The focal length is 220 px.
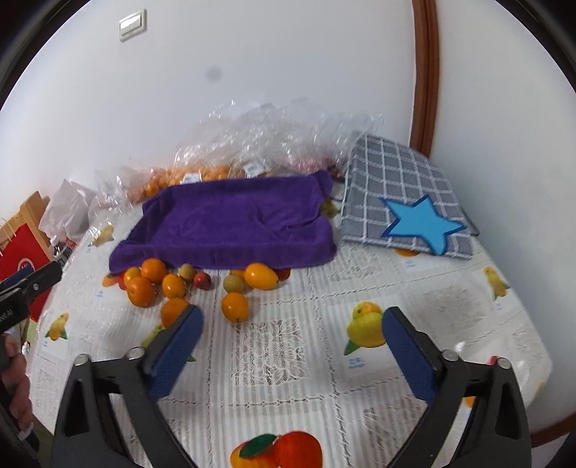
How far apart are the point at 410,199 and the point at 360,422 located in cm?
37.8

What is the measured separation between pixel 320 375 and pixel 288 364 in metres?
0.034

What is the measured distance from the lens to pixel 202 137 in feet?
1.589

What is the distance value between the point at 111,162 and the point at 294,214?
0.634 metres

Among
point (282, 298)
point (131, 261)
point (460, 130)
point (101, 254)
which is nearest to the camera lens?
point (282, 298)

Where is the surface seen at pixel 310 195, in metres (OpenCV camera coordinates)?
(0.035, -0.091, 0.404)

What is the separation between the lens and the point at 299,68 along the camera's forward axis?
1.428 feet

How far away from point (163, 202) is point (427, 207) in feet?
1.728

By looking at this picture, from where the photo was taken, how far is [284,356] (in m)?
0.207

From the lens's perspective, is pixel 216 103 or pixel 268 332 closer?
pixel 268 332

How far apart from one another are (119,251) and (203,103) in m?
0.425

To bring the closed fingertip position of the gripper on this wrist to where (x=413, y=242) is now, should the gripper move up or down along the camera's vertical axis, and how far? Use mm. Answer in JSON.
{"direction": "up", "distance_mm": 40}

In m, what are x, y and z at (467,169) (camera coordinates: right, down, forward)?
(0.447, -0.190, 0.407)

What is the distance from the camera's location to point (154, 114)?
450 millimetres

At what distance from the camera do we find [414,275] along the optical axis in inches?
10.87

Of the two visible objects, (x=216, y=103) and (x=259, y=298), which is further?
(x=216, y=103)

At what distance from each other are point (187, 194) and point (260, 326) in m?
0.346

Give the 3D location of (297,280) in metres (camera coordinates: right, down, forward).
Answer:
(0.007, 0.047, 0.286)

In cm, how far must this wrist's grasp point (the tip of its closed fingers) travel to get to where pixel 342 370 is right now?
11.9

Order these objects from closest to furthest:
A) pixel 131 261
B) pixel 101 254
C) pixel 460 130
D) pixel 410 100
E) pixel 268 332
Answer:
1. pixel 268 332
2. pixel 131 261
3. pixel 101 254
4. pixel 460 130
5. pixel 410 100

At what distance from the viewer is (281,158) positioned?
1.557ft

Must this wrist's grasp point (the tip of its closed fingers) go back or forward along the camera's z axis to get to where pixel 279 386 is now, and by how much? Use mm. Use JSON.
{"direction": "forward", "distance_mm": 53}

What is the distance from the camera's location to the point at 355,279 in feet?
0.920

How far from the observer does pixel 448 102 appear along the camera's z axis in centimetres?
39.6

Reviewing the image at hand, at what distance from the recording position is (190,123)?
49.0cm

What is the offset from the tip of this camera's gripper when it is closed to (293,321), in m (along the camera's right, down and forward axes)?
(0.001, 0.050, 0.110)

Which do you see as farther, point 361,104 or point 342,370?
point 361,104
